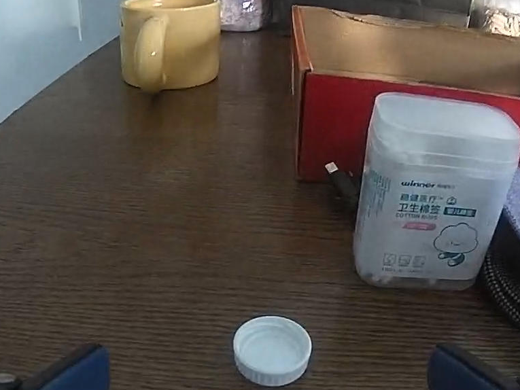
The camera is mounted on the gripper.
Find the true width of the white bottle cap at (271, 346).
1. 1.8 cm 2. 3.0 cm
2.
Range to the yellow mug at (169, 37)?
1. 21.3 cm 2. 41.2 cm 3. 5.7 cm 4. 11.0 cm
2.
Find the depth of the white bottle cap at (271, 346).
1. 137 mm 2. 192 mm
2.
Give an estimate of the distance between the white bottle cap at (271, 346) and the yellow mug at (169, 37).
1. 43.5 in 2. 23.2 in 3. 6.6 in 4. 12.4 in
4.
